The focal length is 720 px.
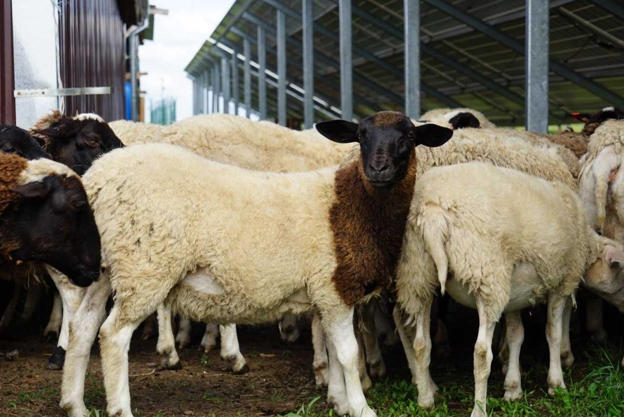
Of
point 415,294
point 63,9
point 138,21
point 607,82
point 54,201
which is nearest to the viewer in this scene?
point 54,201

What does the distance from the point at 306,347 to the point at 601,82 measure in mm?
10128

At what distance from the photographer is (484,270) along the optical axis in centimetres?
427

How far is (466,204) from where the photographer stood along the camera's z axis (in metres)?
4.36

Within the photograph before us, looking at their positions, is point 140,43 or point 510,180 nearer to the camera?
point 510,180

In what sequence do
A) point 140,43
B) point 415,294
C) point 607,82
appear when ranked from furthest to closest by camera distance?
point 140,43 > point 607,82 > point 415,294

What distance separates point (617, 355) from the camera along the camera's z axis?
18.1 ft

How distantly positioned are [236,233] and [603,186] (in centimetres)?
295

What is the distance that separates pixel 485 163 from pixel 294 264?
1508 mm

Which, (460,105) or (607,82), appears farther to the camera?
(460,105)

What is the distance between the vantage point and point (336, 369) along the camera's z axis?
185 inches

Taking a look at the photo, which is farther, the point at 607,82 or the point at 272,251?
the point at 607,82

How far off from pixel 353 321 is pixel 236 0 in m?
17.5

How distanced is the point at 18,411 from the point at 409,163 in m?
2.82

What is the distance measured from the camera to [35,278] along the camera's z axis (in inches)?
225

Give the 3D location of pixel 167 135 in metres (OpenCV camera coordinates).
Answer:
(-1.26, -0.64, 6.28)

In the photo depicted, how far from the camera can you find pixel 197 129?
20.4 ft

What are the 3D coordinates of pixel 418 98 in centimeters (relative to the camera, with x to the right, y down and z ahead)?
(144, -148, 968)

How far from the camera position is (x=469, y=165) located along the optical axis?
4703 millimetres

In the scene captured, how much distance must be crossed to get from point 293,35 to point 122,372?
1968 cm

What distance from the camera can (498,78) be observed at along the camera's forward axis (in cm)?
1656

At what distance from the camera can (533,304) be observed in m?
4.81

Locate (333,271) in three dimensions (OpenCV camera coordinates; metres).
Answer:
(0.13, 0.38, 4.33)
